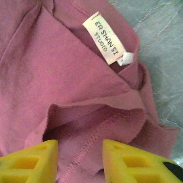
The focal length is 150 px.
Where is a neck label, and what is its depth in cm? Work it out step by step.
Pixel: (105, 38)
Edge pixels: (91, 16), (118, 59)
Size in the image = √((118 - 91)² + (59 - 16)²) = 51 px
Actual size ≈ 4.3 cm
Distance from the camera = focal length × actual size / size in the image = 150 × 4.3 / 51 = 12.6 cm
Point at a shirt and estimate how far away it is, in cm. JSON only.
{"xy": [33, 76], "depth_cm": 14.9}
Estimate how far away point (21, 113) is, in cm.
15.6
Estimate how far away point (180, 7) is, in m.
0.106
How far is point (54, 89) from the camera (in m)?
0.142
